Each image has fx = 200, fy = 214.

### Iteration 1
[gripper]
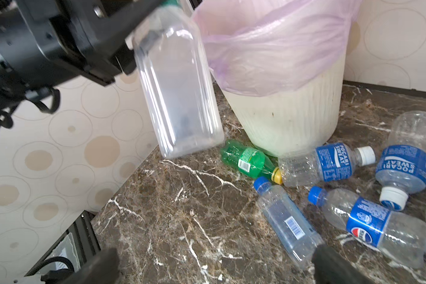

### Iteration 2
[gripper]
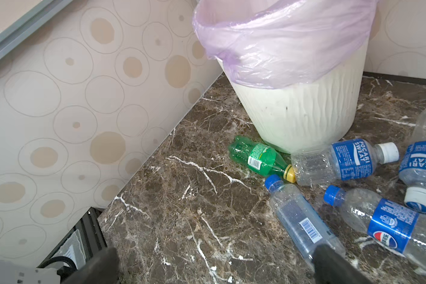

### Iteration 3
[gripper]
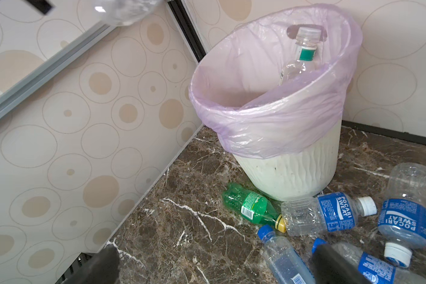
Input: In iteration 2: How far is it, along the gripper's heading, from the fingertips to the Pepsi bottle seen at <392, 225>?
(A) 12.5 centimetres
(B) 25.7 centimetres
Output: (A)
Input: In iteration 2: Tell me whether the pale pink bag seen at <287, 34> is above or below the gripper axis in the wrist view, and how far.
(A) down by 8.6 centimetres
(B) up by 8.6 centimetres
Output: (B)
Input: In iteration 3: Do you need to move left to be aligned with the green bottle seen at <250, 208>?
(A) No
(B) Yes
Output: (A)
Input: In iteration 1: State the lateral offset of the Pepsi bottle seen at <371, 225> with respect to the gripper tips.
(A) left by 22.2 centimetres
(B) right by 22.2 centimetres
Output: (B)
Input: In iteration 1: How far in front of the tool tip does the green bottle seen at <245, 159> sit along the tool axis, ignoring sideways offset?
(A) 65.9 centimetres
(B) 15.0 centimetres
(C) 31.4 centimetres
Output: (C)
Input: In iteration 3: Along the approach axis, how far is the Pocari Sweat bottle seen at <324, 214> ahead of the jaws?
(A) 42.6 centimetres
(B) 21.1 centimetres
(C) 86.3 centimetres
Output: (B)
